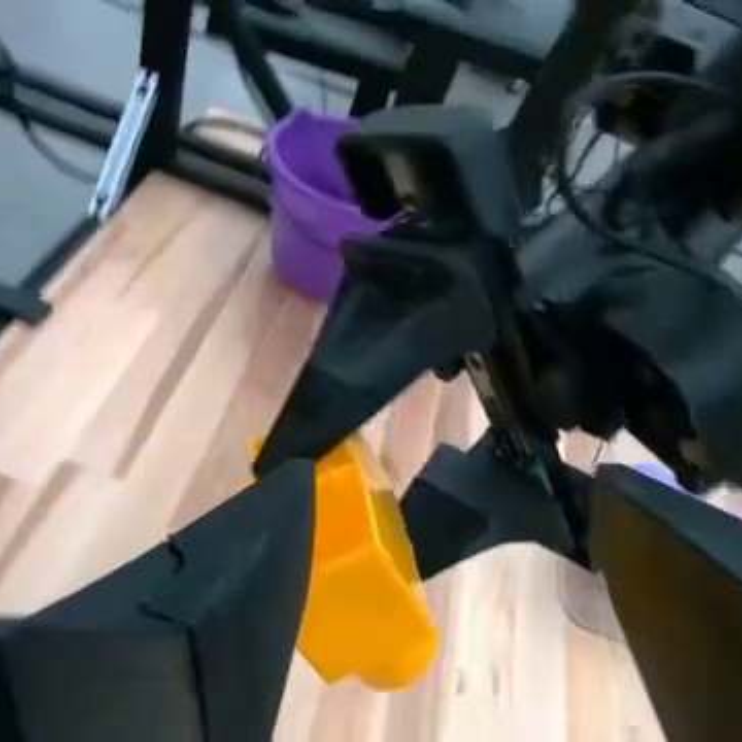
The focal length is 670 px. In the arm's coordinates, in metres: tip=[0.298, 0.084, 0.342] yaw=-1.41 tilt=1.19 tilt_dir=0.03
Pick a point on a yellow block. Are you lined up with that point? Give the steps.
Yellow block: pixel (357, 567)
Spot straight below the gripper: (339, 680)
Gap right in the image ≈ -0.004 m
Gap up in the image ≈ 0.014 m
Image right, in the arm's axes = (cos(yaw), sin(yaw)) = (cos(-1.41), sin(-1.41)) = (0.160, -0.987)
Image up, in the arm's axes = (-sin(yaw), cos(yaw)) = (0.987, 0.160)
Move = gap right × image right + gap up × image up = -0.004 × (0.160, -0.987) + 0.014 × (0.987, 0.160) = (0.013, 0.006) m
Goal = tip + move = (0.298, 0.084) + (0.013, 0.006) = (0.311, 0.090) m
Distance to move = √(0.013² + 0.006²) = 0.014 m
Lined up (within 0.02 m)? 0.014 < 0.02, so yes
